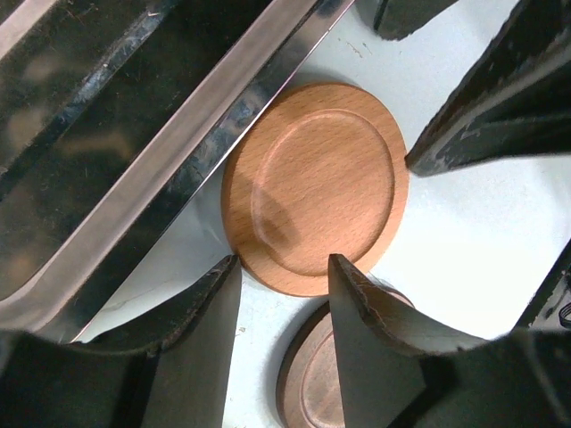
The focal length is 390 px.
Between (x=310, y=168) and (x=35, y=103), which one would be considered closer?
(x=35, y=103)

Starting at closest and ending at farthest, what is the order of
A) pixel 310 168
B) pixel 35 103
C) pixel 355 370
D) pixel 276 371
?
pixel 355 370
pixel 35 103
pixel 310 168
pixel 276 371

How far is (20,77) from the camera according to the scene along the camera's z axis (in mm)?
107

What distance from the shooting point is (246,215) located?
0.142 m

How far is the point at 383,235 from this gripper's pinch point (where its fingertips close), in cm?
5.4

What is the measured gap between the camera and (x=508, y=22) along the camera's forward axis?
7.9 cm

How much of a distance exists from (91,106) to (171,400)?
0.092 metres

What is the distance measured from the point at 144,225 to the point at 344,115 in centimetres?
8.6

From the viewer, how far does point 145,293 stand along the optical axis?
0.139 meters

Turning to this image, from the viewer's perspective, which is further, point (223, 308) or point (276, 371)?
point (276, 371)

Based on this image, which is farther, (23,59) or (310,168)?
(310,168)

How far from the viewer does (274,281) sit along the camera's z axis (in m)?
0.154

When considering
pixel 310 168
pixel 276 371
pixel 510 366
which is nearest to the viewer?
pixel 510 366

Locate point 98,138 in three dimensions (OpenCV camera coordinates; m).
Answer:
(-0.059, -0.024, 0.120)

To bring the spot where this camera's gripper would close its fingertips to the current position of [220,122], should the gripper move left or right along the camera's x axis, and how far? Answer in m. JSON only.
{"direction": "left", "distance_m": 0.019}

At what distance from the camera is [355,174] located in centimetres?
16.1

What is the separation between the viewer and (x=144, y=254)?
0.125m

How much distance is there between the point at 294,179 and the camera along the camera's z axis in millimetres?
148

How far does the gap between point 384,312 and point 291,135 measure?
7.8 centimetres

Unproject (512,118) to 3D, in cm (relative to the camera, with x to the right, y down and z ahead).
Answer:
(6.0, -2.5, 10.0)

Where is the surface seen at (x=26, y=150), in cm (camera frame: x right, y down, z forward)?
(-7.6, -1.9, 11.1)

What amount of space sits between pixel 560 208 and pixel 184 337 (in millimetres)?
287

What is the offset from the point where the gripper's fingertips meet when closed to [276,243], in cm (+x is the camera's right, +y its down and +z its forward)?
(-0.2, -0.8, 0.2)

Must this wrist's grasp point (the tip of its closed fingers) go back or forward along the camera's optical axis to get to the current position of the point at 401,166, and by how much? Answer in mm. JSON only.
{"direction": "forward", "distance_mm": 20}

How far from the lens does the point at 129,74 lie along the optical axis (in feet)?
0.392

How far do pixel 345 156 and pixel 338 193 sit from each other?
0.015 metres

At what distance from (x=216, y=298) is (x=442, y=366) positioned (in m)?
0.070
